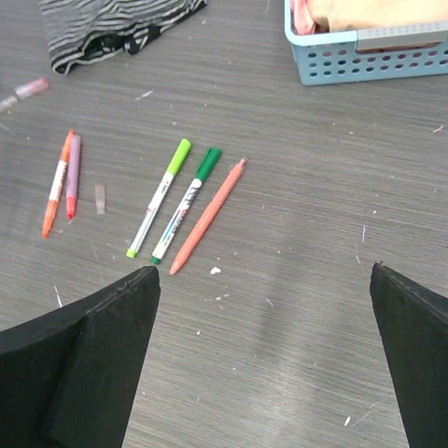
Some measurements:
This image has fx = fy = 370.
1. Suppose you stand behind the camera facing the same way. Which shoulder, left or right, is the pink pen at (76,145) closer to?
left
2. After turning the image 90 degrees counterclockwise, is the orange-red pen at (61,170) below or above the lime-green cap at (183,148)?
below
3. In a left-right mirrored copy of the photo, which side of the lime-green cap at (183,148) is the pink pen at (76,145) on, left or right?
right
